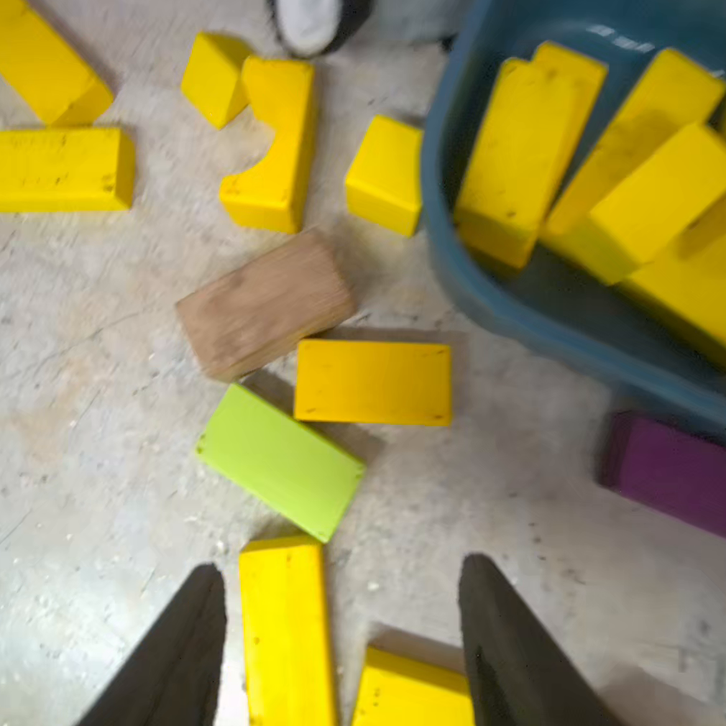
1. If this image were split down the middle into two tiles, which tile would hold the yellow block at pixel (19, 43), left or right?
Left
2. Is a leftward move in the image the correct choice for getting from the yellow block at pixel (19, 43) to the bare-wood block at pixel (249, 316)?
No
